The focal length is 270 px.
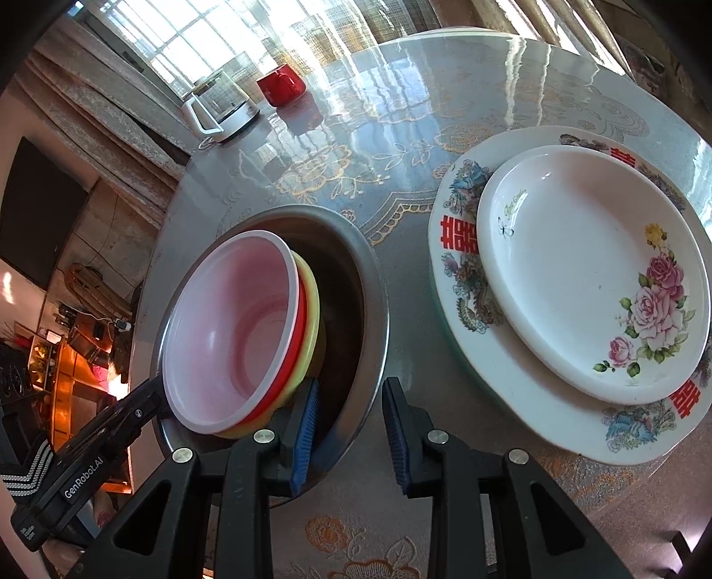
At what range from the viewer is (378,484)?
0.123 meters

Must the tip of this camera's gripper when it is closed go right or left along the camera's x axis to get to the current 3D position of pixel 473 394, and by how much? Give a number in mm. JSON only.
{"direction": "right", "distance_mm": 61}

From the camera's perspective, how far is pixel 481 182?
12.9 cm

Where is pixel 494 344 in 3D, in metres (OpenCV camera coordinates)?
(0.056, 0.013, 0.095)

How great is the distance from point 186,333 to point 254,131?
0.486 m

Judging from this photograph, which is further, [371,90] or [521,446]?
[371,90]

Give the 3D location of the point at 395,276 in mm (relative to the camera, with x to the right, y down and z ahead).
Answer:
(28, -21, 169)

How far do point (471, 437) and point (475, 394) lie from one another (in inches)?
0.86

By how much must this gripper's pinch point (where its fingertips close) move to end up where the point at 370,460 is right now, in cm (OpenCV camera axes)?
(1.0, 4.3, 0.1)

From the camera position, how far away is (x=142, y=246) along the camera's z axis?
1166 millimetres

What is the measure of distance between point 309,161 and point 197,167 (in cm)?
44.2

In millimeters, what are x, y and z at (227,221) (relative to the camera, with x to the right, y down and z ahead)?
(-152, -111, 302)

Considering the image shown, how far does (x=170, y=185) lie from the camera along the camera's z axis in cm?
89.4

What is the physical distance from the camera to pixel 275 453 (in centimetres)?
7.4

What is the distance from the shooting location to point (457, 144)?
0.646ft

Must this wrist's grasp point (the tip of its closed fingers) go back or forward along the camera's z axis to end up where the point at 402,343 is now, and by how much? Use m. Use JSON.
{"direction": "forward", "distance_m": 0.021}

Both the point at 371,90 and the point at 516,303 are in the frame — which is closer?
the point at 516,303

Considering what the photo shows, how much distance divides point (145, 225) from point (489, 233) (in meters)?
1.549

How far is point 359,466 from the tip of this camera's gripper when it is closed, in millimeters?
48

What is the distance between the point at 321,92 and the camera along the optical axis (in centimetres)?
40.5

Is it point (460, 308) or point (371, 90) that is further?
point (371, 90)

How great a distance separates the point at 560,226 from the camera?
0.115 metres

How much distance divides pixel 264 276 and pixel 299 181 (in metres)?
0.160

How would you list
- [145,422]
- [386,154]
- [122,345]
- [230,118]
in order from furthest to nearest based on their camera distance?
[122,345] → [230,118] → [386,154] → [145,422]

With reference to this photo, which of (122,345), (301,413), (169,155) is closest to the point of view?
(301,413)

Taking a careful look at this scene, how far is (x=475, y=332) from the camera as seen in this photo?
9.8cm

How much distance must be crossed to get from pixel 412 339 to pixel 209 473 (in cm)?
11.9
